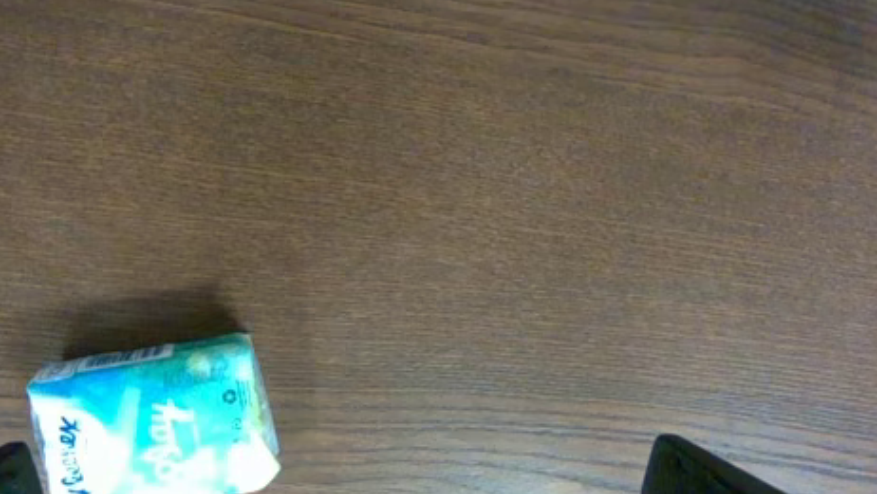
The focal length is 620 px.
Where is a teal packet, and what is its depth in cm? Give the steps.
Location: (152, 422)
Edges: (41, 448), (269, 406)
Size in pixels = sqrt((269 - 41)**2 + (448 - 406)**2) = 232 px
Actual size ~ 7.5 cm
Depth = focal length * actual size / size in pixels = 620 * 7.5 / 232 = 20.0 cm
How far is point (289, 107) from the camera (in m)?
0.23
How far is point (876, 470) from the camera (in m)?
0.26
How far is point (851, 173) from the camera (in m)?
0.25
